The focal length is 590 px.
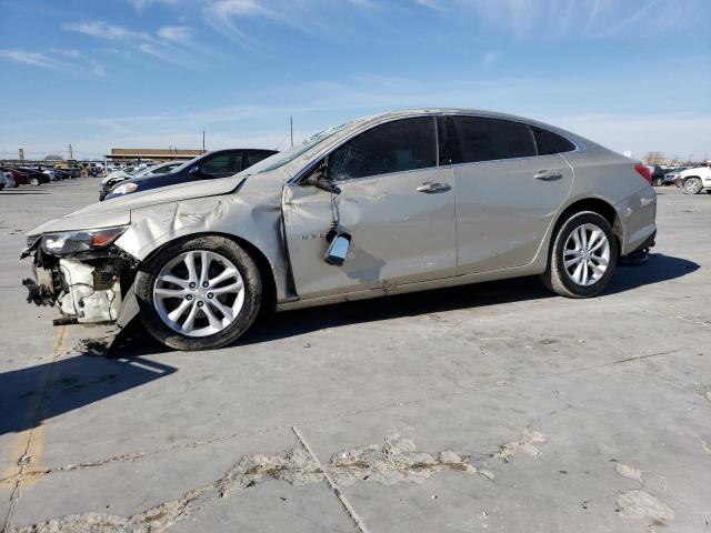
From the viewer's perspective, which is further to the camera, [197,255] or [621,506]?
[197,255]

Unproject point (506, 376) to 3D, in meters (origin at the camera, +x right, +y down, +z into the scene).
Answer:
(0.85, 0.62, 3.34)

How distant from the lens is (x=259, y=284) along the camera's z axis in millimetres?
3963

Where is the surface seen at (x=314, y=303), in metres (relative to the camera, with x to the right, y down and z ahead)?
(-0.29, 0.26, 4.20)

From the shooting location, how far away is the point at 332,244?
13.4 feet

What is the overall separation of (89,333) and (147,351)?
761 mm

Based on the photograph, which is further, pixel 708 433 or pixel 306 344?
pixel 306 344

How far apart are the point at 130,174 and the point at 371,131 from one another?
62.6 feet

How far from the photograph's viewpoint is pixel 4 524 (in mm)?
2066

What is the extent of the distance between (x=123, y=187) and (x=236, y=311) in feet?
29.0

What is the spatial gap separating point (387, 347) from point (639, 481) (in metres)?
1.88

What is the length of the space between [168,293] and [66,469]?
61.0 inches

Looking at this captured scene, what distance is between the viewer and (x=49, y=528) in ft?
6.70

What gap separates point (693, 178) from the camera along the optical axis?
24.8 m

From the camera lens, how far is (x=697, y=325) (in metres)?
4.30

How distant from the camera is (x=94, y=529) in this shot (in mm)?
2033

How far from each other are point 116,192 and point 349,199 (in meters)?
8.82

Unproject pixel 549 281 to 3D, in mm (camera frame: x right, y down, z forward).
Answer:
(1668, 129, 5086)

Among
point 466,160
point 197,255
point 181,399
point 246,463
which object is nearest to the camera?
point 246,463

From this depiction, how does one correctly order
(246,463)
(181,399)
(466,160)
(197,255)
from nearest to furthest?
(246,463)
(181,399)
(197,255)
(466,160)

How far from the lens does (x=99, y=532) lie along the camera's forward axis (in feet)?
6.62

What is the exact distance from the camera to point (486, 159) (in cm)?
471

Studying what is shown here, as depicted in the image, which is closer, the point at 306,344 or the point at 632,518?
the point at 632,518
